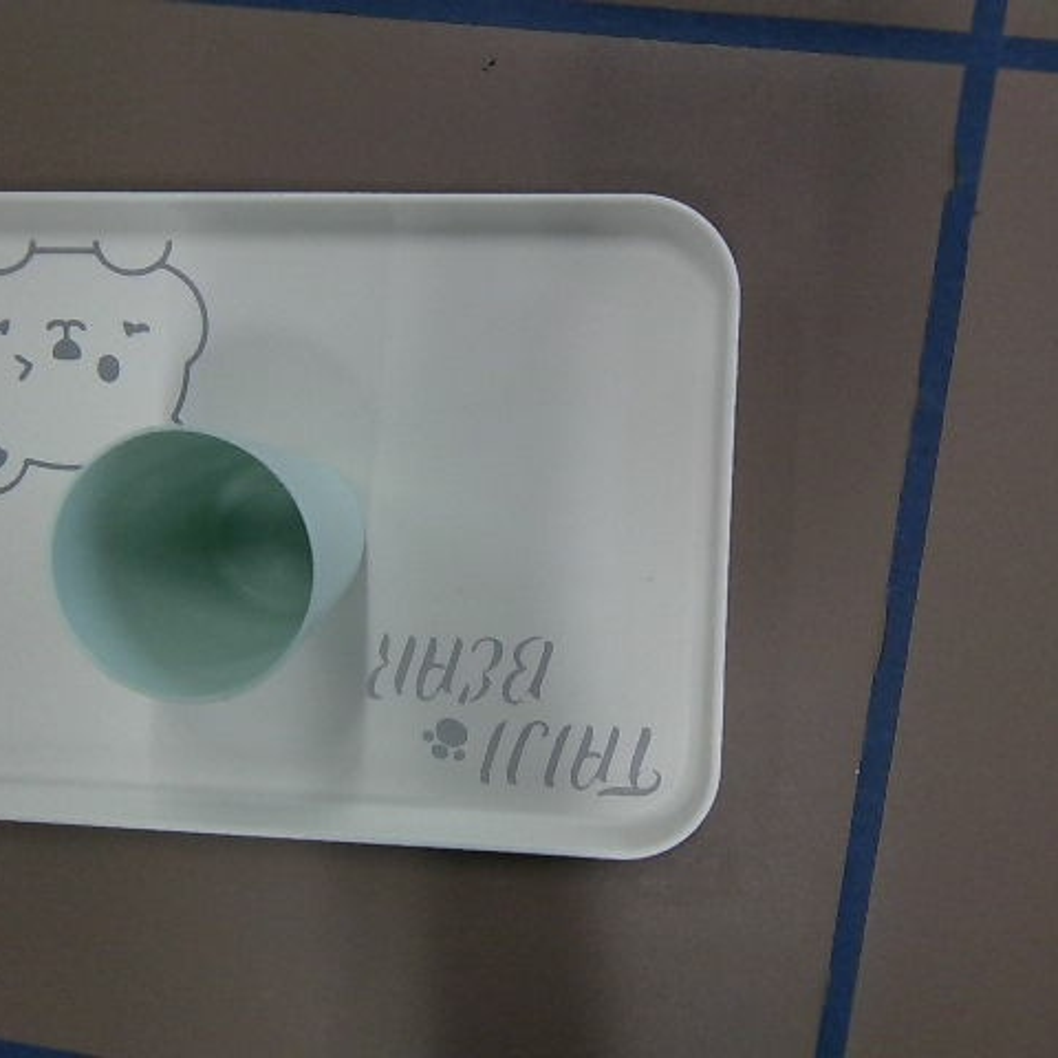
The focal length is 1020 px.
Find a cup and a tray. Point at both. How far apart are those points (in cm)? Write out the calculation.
Cup: at (206, 549), depth: about 35.3 cm
Tray: at (510, 364), depth: about 34.6 cm
Difference in the image plane: about 12.3 cm
Depth difference = 35.3 - 34.6 = 0.7 cm
Distance = sqrt(difference in the image plane^2 + depth difference^2) = sqrt(12.3^2 + 0.7^2) = 12.3 cm
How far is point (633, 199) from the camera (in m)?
0.33
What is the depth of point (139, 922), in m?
0.38
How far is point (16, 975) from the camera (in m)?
0.39
